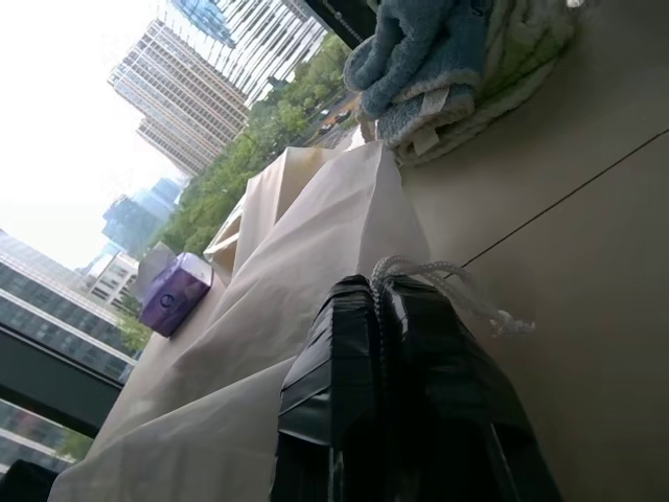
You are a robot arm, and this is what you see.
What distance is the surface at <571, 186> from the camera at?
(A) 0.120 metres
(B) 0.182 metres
(B) 0.182 metres

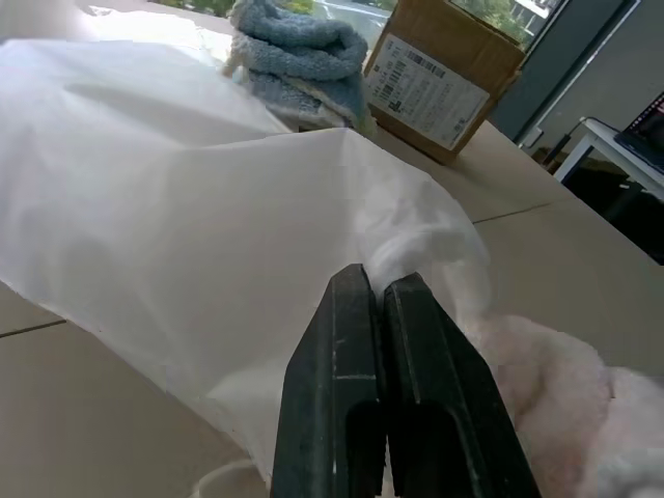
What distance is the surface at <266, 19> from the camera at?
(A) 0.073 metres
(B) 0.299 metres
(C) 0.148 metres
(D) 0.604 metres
(B) 0.299 metres

